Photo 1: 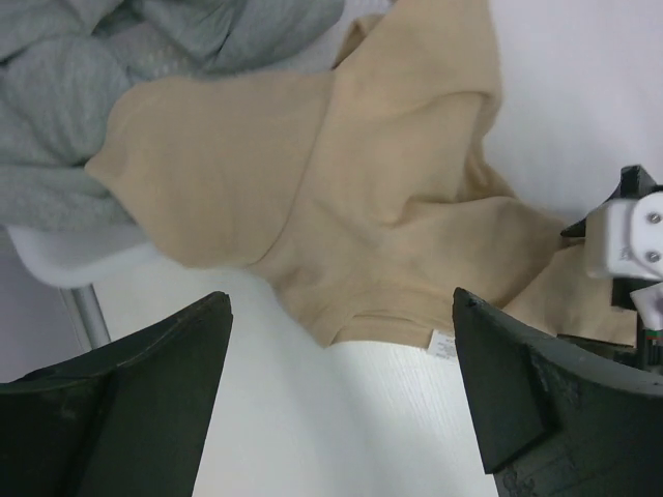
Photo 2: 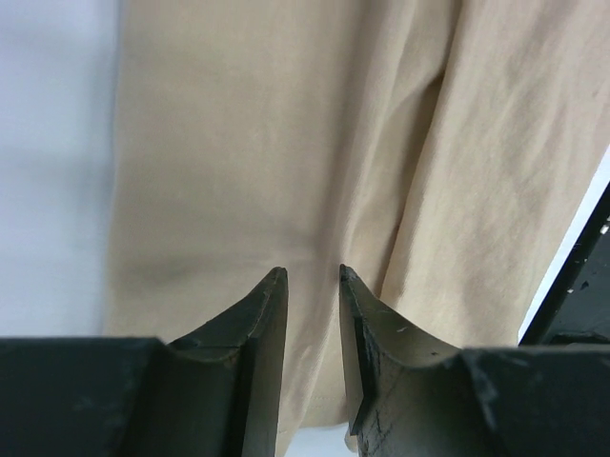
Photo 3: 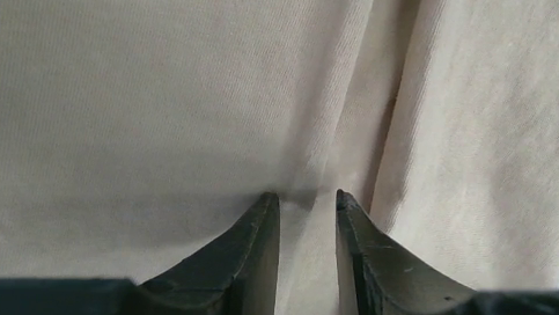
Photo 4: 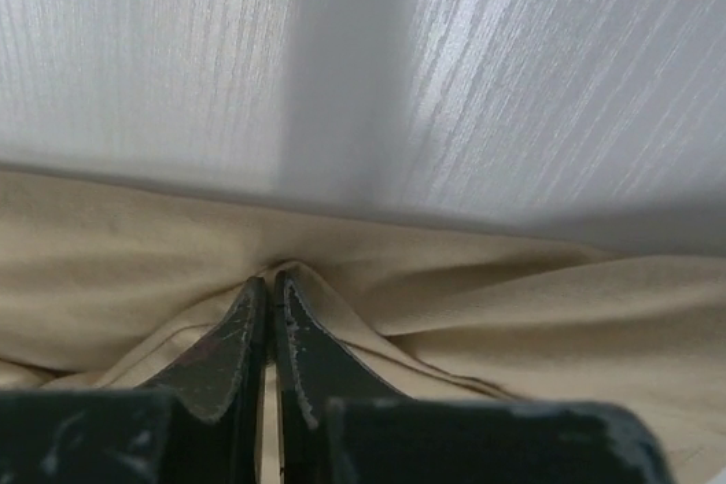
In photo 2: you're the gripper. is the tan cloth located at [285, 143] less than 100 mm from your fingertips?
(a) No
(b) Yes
b
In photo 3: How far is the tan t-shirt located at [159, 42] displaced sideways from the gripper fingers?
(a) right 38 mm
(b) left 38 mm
b
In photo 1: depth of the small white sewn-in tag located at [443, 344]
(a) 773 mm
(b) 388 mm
b
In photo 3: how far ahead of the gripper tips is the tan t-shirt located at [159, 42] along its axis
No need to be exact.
13 mm
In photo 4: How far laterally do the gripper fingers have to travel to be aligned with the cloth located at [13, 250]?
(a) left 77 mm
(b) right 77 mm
a
